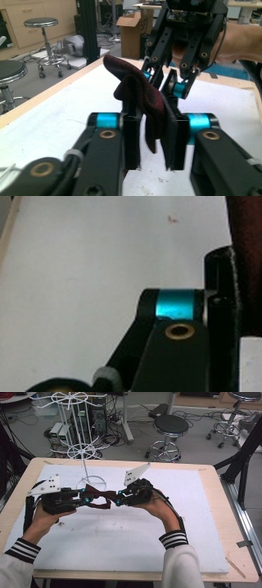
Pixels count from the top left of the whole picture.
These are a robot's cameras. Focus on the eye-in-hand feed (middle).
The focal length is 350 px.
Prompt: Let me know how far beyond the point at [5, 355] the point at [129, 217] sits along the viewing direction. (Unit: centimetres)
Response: approx. 4.8 cm

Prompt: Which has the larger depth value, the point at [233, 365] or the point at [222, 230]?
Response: the point at [222, 230]

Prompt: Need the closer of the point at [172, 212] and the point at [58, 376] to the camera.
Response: the point at [58, 376]

